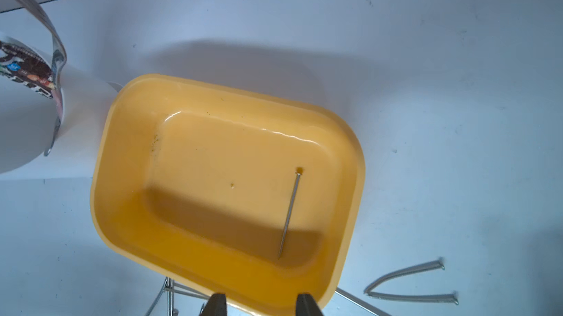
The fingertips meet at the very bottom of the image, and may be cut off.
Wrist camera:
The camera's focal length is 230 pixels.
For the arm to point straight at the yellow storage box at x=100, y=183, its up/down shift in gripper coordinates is 0.8 inches down.
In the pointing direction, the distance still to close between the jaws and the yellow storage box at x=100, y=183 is 5.2 inches.
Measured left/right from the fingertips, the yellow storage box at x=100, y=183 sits 6.1 inches to the left.
